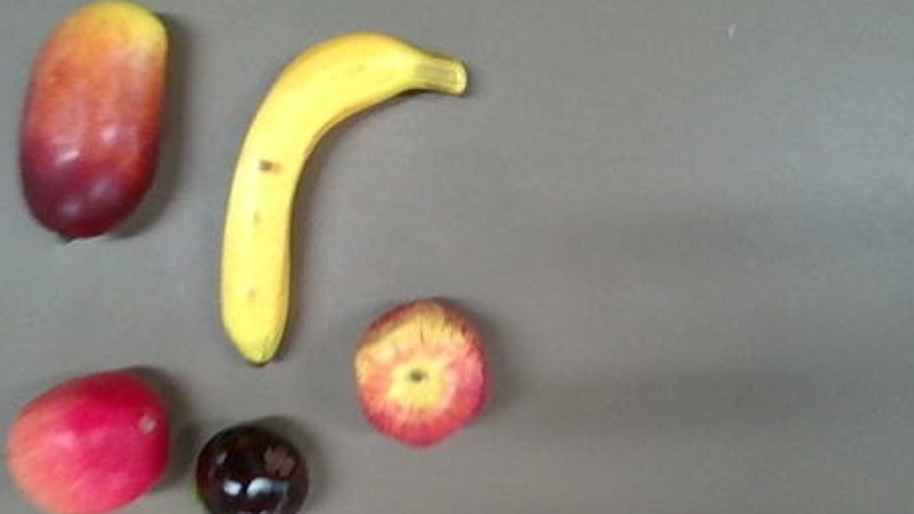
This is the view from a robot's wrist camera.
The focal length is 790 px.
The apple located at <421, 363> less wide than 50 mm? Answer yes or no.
no
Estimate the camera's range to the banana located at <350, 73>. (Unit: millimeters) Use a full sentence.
The banana located at <350, 73> is at a depth of 390 mm.
